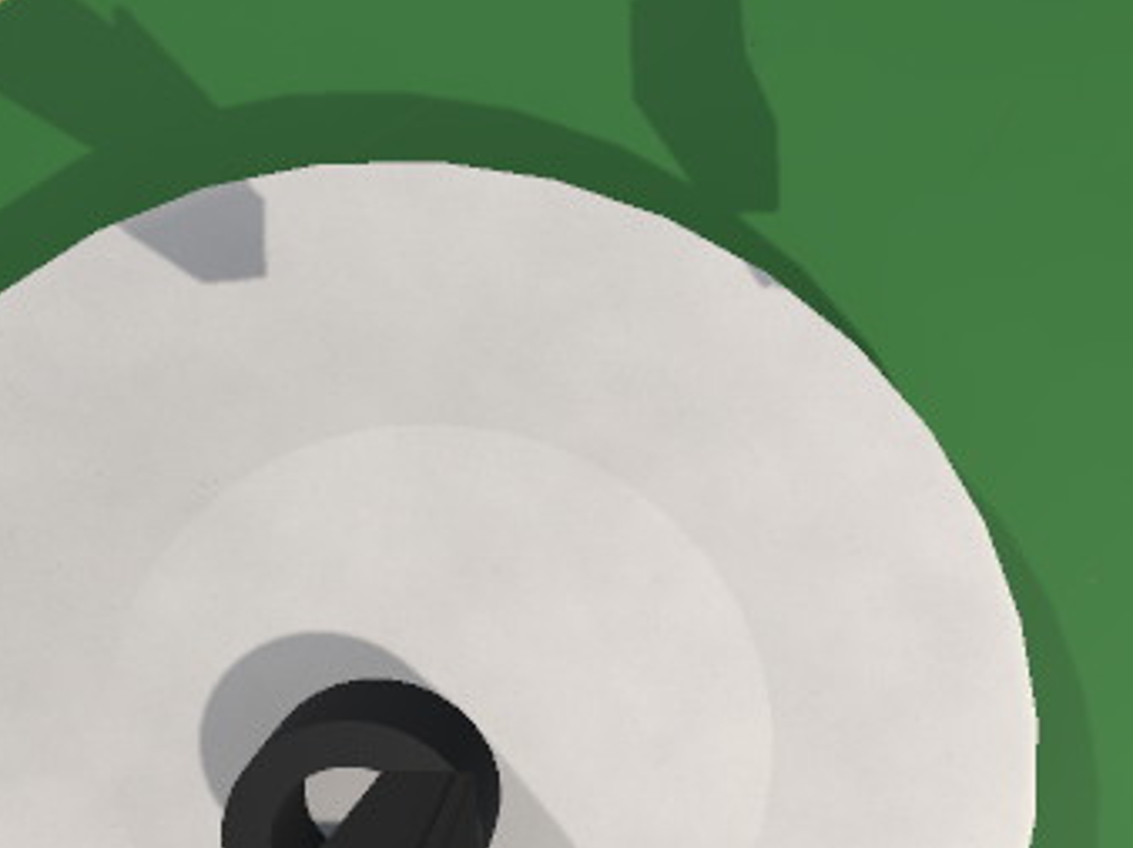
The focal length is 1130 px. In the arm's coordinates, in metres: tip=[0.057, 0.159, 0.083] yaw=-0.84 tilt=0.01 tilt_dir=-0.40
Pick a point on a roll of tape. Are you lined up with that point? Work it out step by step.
Roll of tape: pixel (343, 735)
Where the gripper would land: (772, 547)
Error right in the picture ≈ -0.083 m
Error up in the picture ≈ -0.031 m
Picture right, in the arm's axes = (cos(yaw), sin(yaw)) = (cos(-0.84), sin(-0.84)) = (0.667, -0.745)
Picture up, in the arm's axes = (-sin(yaw), cos(yaw)) = (0.745, 0.667)
Move = error right × picture right + error up × picture up = -0.083 × (0.667, -0.745) + (-0.031) × (0.745, 0.667) = (-0.078, 0.041) m
New position = tip + move = (0.057, 0.159) + (-0.078, 0.041) = (-0.021, 0.200) m
Length of the move = √((-0.078)² + 0.041²) = 0.088 m
Lined up (within 0.02 m)? 0.088 ≥ 0.02, so no
